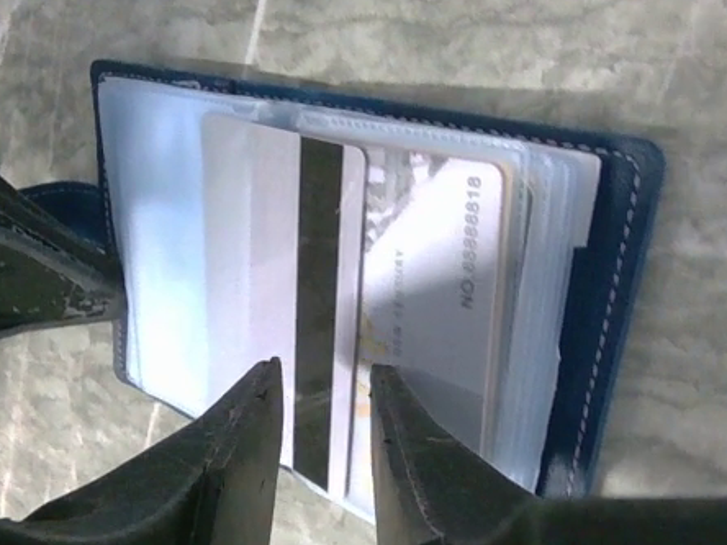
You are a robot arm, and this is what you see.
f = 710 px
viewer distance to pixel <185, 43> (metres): 0.186
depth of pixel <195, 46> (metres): 0.184
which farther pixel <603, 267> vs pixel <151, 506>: pixel <603, 267>
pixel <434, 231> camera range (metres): 0.140
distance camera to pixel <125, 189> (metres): 0.204
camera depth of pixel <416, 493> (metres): 0.080
